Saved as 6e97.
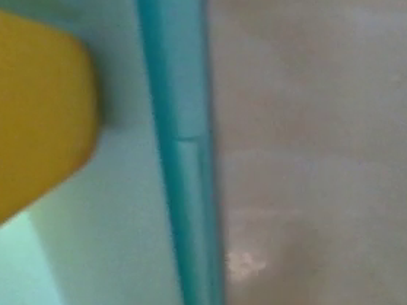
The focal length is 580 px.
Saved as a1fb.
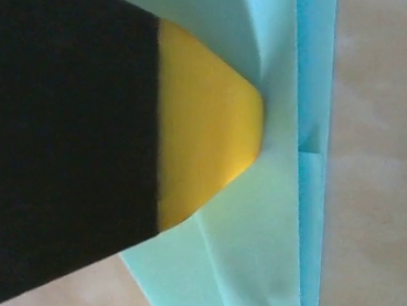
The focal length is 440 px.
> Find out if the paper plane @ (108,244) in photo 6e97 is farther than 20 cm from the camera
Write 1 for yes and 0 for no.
0
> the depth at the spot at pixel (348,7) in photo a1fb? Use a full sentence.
Seen from the camera, the spot at pixel (348,7) in photo a1fb lies at a depth of 9.4 cm.
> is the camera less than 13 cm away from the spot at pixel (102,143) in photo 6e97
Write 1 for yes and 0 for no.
1
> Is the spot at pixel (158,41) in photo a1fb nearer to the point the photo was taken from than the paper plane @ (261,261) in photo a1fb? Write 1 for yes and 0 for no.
1
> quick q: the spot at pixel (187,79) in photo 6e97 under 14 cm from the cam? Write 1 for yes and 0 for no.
1
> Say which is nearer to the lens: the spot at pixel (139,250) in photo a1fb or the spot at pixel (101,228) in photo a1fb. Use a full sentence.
Comparing the spot at pixel (139,250) in photo a1fb and the spot at pixel (101,228) in photo a1fb, the smaller distance from the camera belongs to the spot at pixel (101,228) in photo a1fb.
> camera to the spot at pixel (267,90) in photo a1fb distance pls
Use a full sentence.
Seen from the camera, the spot at pixel (267,90) in photo a1fb lies at a depth of 10.4 cm.
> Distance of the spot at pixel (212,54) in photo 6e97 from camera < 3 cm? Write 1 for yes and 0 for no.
0
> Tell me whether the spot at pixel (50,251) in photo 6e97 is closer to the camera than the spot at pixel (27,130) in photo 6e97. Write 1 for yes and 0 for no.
0
